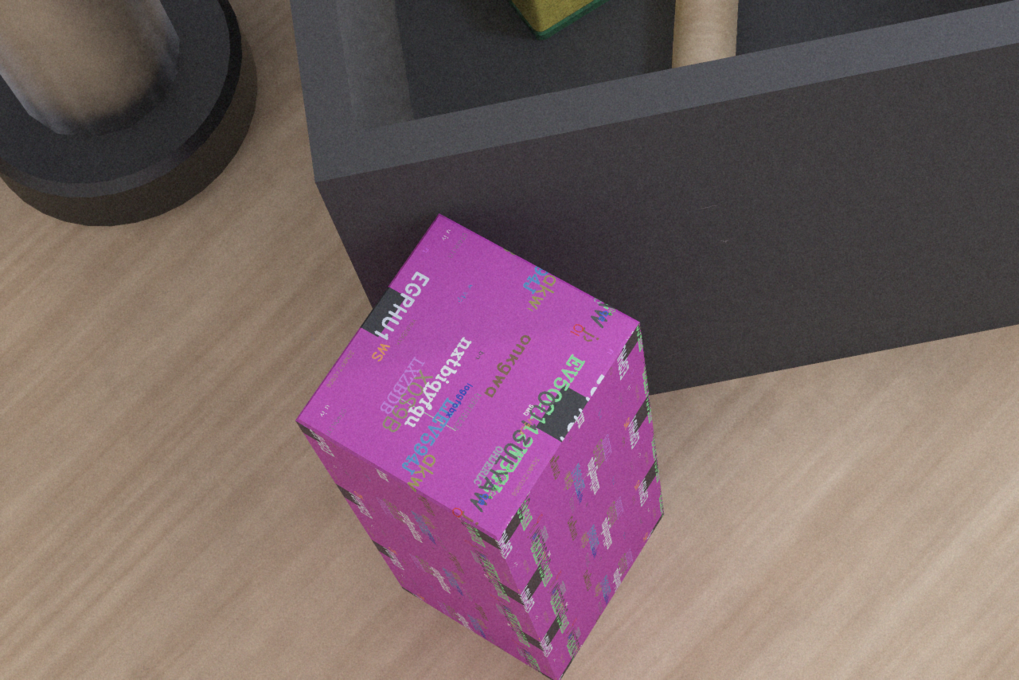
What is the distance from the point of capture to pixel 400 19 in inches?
31.95

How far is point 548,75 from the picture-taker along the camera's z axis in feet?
2.604

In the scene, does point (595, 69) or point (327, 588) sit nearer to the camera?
point (327, 588)

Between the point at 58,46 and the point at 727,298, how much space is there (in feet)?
0.857

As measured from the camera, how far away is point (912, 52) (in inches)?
21.07

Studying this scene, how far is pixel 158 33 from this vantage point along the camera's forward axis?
0.750 meters

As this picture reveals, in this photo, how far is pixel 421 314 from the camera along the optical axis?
1.820 ft

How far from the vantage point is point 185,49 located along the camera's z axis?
78.0 centimetres

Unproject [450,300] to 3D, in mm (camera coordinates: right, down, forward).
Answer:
(-17, -11, 555)

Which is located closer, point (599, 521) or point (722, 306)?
point (599, 521)

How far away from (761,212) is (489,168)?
0.334 ft

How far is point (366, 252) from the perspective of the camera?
1.924ft

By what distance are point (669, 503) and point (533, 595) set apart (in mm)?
137

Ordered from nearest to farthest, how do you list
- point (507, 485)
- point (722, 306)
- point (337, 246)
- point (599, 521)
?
point (507, 485)
point (599, 521)
point (722, 306)
point (337, 246)

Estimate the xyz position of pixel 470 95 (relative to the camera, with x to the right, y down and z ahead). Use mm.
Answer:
(-16, -101, 794)

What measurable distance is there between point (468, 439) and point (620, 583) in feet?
0.628

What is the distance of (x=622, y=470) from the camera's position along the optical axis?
622mm
